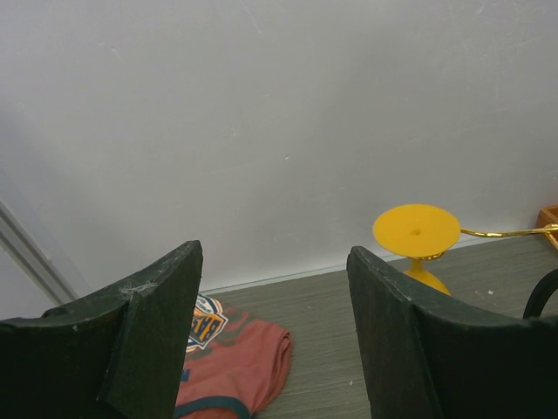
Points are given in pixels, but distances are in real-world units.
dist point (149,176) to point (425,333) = 535 millimetres
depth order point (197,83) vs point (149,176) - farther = point (149,176)
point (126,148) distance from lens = 517 millimetres
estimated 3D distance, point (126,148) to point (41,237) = 253 millimetres
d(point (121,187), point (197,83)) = 216 millimetres
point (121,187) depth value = 553 millimetres
